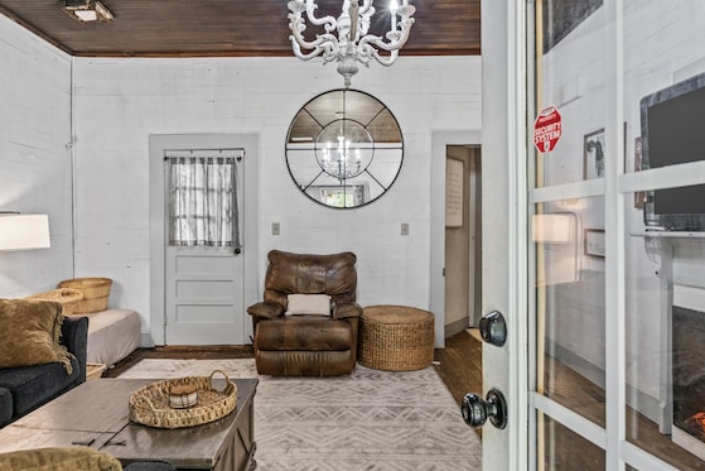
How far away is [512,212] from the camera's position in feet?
2.82

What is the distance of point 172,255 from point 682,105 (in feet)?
15.6

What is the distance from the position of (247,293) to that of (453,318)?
2.42m

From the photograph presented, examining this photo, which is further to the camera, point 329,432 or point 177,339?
point 177,339

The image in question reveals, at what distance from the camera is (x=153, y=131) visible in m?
4.71

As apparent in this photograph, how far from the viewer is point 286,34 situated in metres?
4.25

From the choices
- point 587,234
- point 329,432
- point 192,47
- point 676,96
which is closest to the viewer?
point 676,96

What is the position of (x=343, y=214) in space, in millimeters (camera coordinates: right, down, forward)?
(-92, -219, 4673)

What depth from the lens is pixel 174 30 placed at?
4149 millimetres

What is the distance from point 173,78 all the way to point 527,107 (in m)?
4.65

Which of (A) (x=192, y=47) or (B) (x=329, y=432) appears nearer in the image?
(B) (x=329, y=432)

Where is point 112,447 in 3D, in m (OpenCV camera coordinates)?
(-0.84, 0.74, 1.58)

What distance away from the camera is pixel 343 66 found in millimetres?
2857

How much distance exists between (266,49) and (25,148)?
2.38 m

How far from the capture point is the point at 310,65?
4645mm

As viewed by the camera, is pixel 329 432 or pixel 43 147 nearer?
pixel 329 432

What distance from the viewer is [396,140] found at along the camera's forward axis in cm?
464

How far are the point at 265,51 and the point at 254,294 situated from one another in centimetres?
248

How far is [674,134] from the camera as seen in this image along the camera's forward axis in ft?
1.88

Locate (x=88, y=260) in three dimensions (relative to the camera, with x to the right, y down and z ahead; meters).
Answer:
(-2.76, 0.26, 4.72)

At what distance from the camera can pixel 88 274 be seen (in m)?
4.73

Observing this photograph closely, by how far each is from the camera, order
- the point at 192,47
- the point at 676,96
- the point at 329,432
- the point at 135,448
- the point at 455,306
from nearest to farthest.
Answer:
the point at 676,96 → the point at 135,448 → the point at 329,432 → the point at 192,47 → the point at 455,306

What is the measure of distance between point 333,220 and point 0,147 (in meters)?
2.91
